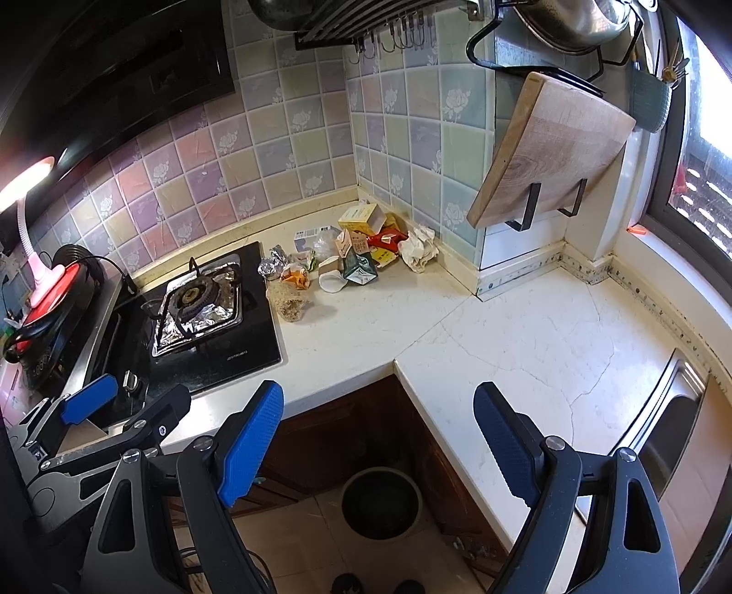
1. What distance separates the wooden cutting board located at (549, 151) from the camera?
Maybe 27.0 centimetres.
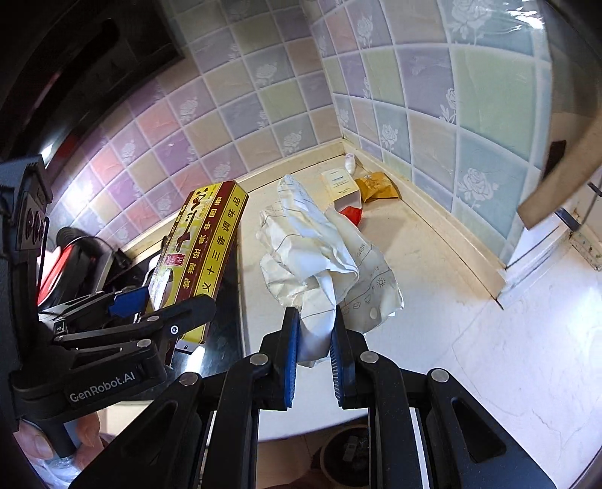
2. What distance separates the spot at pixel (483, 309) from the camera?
Maybe 24.4 centimetres.
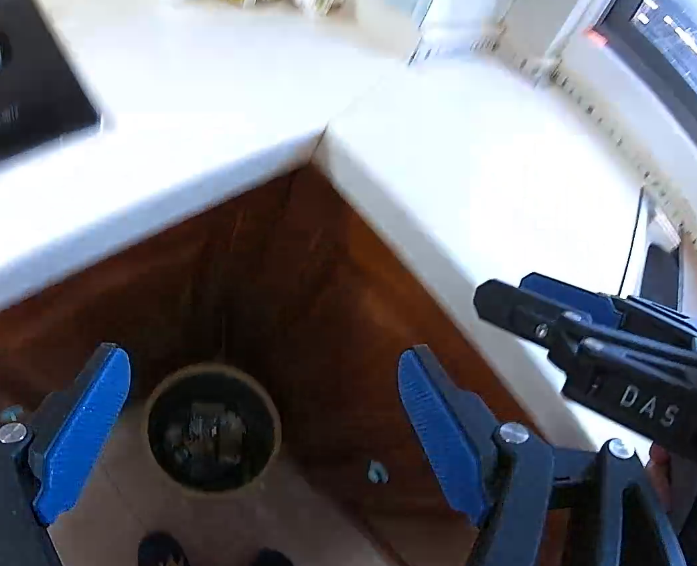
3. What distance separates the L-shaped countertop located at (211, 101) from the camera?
Maybe 29.7 centimetres.
